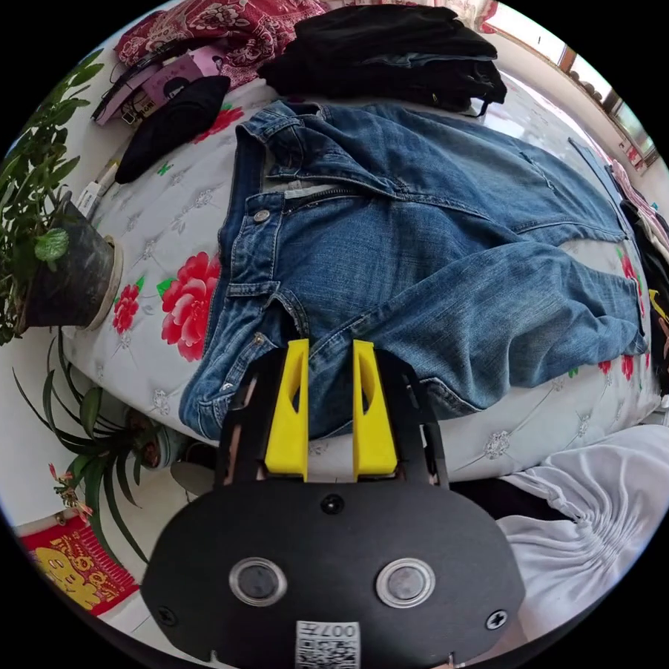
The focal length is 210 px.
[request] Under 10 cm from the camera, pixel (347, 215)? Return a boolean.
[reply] False
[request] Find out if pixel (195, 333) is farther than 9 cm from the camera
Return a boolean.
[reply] True
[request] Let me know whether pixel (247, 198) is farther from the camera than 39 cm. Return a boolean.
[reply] False
